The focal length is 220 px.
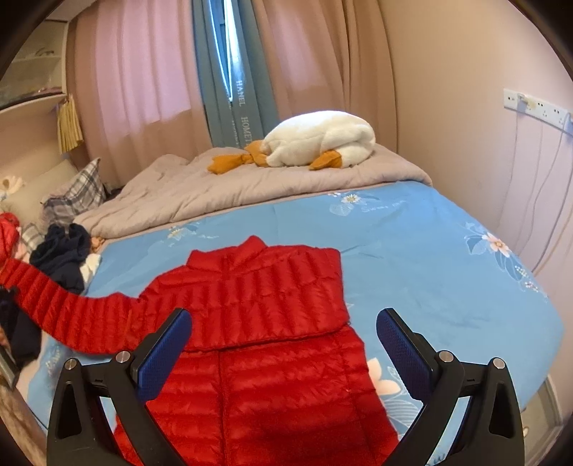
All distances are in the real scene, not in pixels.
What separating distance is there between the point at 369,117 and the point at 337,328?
1.470 metres

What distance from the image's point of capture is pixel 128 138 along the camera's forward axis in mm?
1123

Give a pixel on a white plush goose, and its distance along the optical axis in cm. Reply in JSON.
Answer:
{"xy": [319, 143], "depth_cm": 77.0}

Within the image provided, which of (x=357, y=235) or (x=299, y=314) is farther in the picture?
(x=357, y=235)

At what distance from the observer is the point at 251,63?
3.205 feet

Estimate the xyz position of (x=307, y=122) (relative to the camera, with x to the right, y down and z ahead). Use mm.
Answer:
(84, -490, 773)

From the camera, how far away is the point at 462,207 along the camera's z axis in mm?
870

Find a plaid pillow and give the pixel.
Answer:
(75, 197)

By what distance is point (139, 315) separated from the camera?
1.100ft

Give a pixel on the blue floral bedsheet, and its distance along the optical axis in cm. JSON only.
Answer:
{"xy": [430, 258], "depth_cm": 41.0}

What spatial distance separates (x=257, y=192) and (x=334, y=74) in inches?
41.05

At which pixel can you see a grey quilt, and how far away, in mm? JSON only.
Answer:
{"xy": [251, 183], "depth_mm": 757}

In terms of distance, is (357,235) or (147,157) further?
(147,157)

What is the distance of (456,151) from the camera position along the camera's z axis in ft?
2.640

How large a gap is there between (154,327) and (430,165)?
4.896 feet

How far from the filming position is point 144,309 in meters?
0.350

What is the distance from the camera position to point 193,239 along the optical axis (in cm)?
62.3

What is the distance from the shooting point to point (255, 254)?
1.530ft

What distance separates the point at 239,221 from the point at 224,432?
0.567 m

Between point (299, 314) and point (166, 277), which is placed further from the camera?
point (166, 277)

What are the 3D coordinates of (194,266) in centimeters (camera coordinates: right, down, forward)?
(-20.5, 4.5, 46.4)
